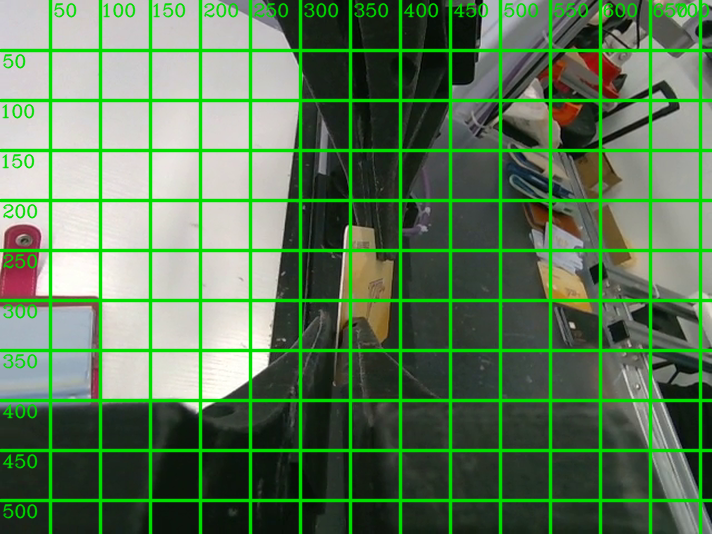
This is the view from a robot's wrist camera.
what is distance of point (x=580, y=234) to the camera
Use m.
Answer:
0.760 m
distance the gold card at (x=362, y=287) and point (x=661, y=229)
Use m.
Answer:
2.489 m
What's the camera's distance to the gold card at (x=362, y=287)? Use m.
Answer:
0.165 m
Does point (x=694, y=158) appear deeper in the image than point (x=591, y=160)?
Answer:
Nope
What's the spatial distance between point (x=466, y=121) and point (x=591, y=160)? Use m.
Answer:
2.074 m
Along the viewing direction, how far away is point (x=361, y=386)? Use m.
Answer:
0.084 m
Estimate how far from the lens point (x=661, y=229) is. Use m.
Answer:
2.139 m
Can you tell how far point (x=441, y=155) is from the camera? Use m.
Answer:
0.693 m
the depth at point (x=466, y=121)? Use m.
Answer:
0.784 m
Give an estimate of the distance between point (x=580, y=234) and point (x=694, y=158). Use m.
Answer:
1.864 m
